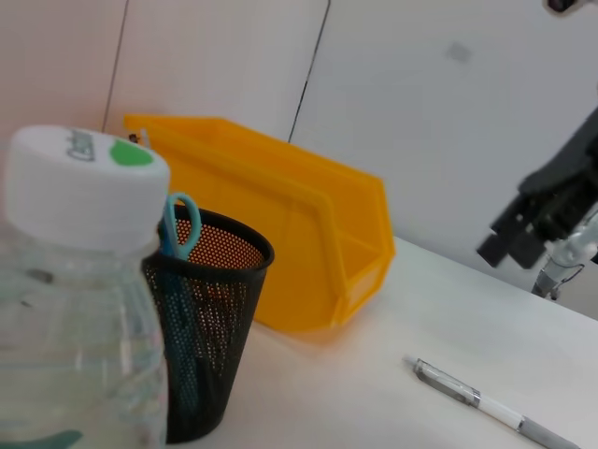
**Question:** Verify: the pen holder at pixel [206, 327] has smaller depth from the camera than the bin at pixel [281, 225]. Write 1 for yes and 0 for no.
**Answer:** 1

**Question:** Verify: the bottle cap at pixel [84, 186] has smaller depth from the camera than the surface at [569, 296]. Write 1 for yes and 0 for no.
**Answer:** 1

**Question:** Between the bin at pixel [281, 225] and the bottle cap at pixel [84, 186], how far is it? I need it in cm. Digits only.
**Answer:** 30.6

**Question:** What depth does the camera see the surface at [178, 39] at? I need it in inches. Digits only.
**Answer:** 22.0

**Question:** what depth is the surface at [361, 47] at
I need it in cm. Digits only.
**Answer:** 81.7

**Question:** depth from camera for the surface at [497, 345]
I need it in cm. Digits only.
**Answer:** 55.5

